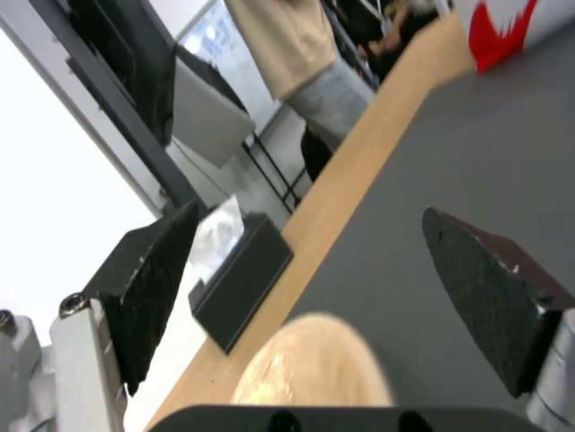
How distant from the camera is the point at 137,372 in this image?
8.3 centimetres

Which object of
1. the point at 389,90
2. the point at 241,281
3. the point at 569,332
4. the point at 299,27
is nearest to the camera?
the point at 569,332

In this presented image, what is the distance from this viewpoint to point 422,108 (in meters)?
0.564

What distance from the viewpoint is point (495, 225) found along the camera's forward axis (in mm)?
283

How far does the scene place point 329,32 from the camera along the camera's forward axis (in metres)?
1.158

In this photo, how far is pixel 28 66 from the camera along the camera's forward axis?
1.895ft

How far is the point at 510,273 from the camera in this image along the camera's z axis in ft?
0.262

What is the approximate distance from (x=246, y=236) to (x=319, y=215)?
16.1 cm

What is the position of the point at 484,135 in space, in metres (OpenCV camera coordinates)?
(0.263, -0.077, 0.379)

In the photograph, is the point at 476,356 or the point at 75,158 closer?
the point at 476,356

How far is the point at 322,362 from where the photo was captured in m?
0.260

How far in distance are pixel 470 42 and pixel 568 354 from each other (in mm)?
530

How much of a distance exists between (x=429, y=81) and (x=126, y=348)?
0.694 meters

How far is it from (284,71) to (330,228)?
0.818 m

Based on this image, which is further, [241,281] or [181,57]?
[181,57]

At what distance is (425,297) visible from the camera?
0.291 metres

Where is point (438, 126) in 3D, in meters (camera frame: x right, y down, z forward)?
(0.253, -0.109, 0.478)

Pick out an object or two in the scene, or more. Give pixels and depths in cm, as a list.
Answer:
- bowl [314,366]: 26.9 cm
